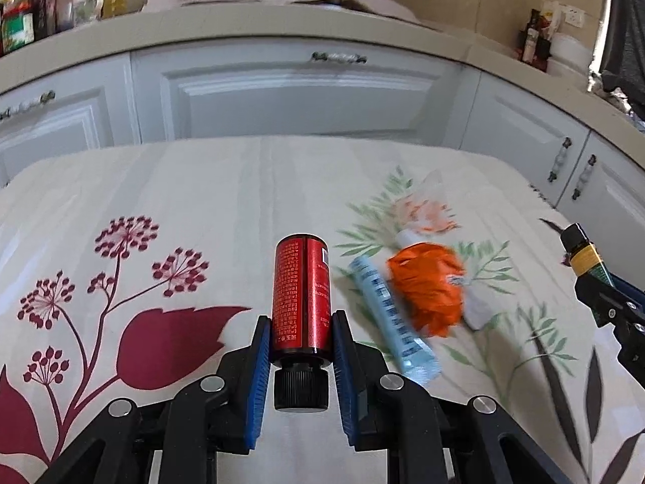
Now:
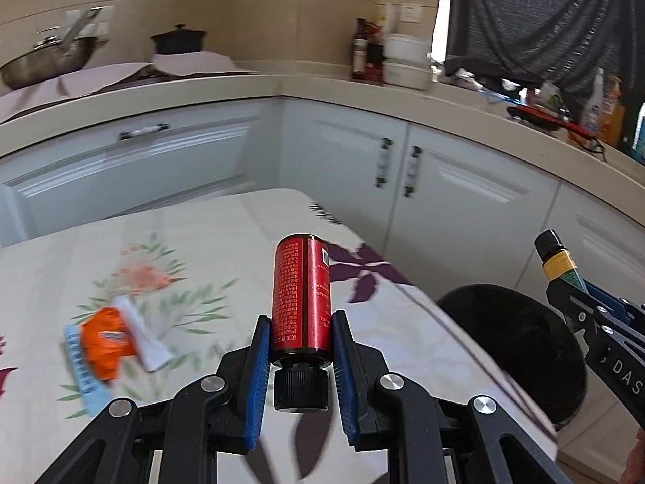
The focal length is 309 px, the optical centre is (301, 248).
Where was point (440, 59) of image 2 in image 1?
[597, 71]
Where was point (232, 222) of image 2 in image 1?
[473, 178]
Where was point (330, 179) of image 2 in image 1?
[499, 159]
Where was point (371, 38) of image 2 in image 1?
[540, 32]
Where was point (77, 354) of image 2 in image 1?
[387, 299]
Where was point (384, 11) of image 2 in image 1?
[551, 8]
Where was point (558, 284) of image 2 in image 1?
moved
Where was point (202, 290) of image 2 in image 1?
[485, 245]
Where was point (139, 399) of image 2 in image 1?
[467, 363]
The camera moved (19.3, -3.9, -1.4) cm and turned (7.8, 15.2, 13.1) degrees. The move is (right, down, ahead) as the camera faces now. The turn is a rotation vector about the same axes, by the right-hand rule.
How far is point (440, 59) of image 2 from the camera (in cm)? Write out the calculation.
In image 1: (597, 71)
Lens distortion: too large to triangulate
Depth ≈ 93.0 cm
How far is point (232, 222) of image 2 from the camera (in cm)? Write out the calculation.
In image 1: (473, 178)
Lens distortion: too large to triangulate
Depth ≈ 41.0 cm
